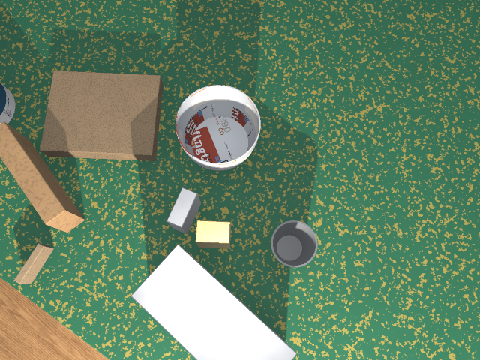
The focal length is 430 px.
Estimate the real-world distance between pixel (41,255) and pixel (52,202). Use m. 0.082
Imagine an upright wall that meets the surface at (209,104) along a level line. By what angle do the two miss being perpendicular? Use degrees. 78
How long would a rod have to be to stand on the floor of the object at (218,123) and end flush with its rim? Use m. 0.072
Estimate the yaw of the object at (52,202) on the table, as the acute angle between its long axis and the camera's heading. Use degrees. 40
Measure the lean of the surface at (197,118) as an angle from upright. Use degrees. 15
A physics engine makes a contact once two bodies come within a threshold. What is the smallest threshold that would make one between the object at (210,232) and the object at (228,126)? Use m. 0.071
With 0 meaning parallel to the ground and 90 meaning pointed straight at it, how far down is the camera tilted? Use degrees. 75
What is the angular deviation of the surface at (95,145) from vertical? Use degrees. 90
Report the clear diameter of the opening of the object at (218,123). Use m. 0.108
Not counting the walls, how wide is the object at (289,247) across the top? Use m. 0.054
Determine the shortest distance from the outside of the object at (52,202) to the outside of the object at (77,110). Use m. 0.008
